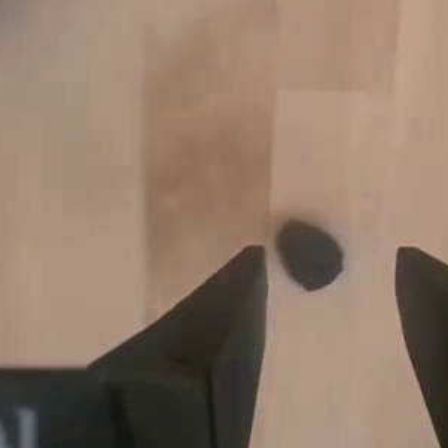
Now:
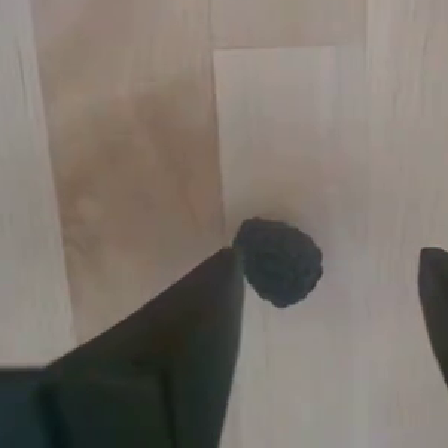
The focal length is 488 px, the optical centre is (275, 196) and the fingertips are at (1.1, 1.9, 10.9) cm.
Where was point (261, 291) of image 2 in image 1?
[296, 277]
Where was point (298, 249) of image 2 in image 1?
[325, 247]
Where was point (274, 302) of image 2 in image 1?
[305, 286]
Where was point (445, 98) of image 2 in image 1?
out of view
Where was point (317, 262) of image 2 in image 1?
[339, 259]
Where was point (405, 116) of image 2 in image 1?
[416, 151]
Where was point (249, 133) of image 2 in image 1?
[296, 154]
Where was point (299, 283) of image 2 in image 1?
[324, 274]
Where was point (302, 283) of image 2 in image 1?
[327, 274]
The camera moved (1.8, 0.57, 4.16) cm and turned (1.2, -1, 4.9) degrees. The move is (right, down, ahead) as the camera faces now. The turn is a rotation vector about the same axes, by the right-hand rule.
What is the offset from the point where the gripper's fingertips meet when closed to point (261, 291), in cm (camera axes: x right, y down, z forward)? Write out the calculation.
In image 1: (296, 277)
Lens distortion: small
Without the rotation = (296, 277) rotated by (-1.2, 1, -4.9) degrees = (312, 285)
Disparity in x = 312 − 261 = 51 px
Pixels from centre = 312 − 275 = 37 px
Depth = (focal length × move right − pixels from centre × move ahead) / disparity = (488 × 1.8 − 37 × 4.16) / 51 = (878.4 − 153.92) / 51 = 724.48 / 51 = 14.2 cm
Right of the camera = (x − centre x) × depth / focal length = (261 − 275) × 14.2 / 488 = -0.4 cm
Down from the camera = (y − centre y) × depth / focal length = (291 − 196) × 14.2 / 488 = 2.8 cm
Offset = (right, down, depth) − fingertips = (-0.4, 2.8, 14.2) − (1.1, 1.9, 10.9) = (-1.5, 0.9, 3.3) cm
Between the fingers? no
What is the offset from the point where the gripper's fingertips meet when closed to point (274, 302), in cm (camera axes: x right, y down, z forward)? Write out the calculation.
In image 1: (305, 286)
Lens distortion: small
Without the rotation = (305, 286) rotated by (-1.2, 1, -4.9) degrees = (322, 293)
Disparity in x = 322 − 274 = 48 px
Pixels from centre = 322 − 275 = 47 px
Depth = (focal length × move right − pixels from centre × move ahead) / disparity = (488 × 1.8 − 47 × 4.16) / 48 = (878.4 − 195.52) / 48 = 682.88 / 48 = 14.2 cm
Right of the camera = (x − centre x) × depth / focal length = (274 − 275) × 14.2 / 488 = 0.0 cm
Down from the camera = (y − centre y) × depth / focal length = (302 − 196) × 14.2 / 488 = 3.1 cm
Offset = (right, down, depth) − fingertips = (0.0, 3.1, 14.2) − (1.1, 1.9, 10.9) = (-1.1, 1.2, 3.3) cm
Between the fingers? no
